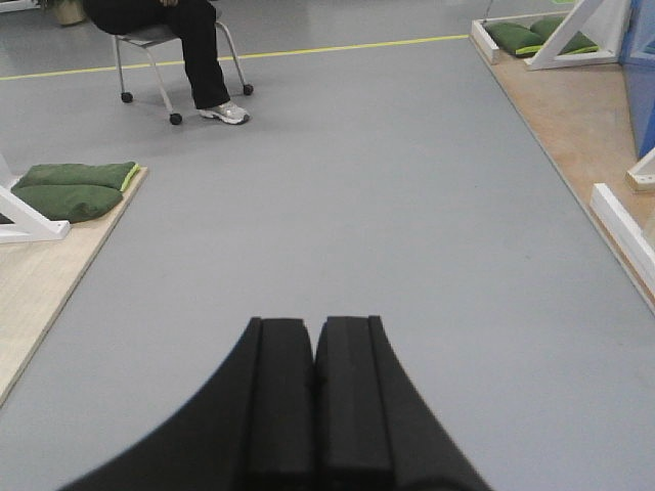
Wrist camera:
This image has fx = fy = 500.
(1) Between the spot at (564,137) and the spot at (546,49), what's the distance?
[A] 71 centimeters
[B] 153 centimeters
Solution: [A] 71 centimeters
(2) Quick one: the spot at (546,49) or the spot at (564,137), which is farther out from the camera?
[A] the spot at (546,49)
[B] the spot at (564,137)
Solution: [A] the spot at (546,49)
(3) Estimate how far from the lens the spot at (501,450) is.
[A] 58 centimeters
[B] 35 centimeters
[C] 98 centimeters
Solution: [C] 98 centimeters
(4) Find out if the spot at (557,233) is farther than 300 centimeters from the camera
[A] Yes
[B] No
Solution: [B] No
